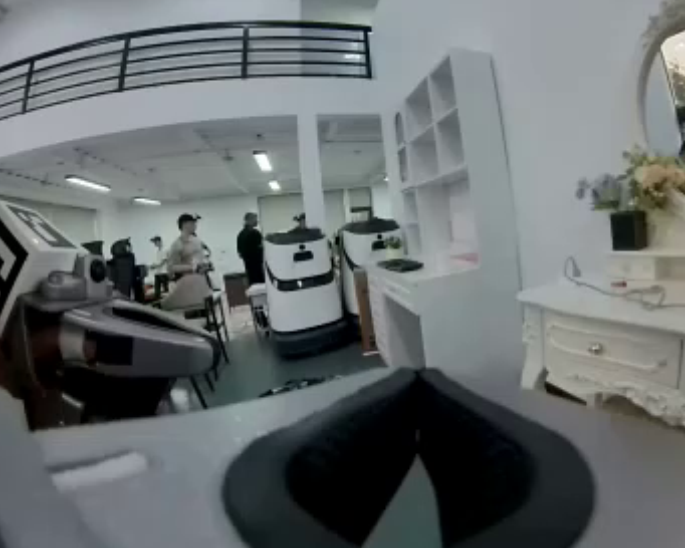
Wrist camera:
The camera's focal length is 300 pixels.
Pixel x=167, y=153: more than 320 in from the lens or not?
=> no
How much further away from here is pixel x=577, y=71 than pixel x=653, y=261? In inches, please. Digits only.
=> 7.4
What distance separates pixel x=567, y=23 from the camera? In inches, please. Digits only.
=> 29.6
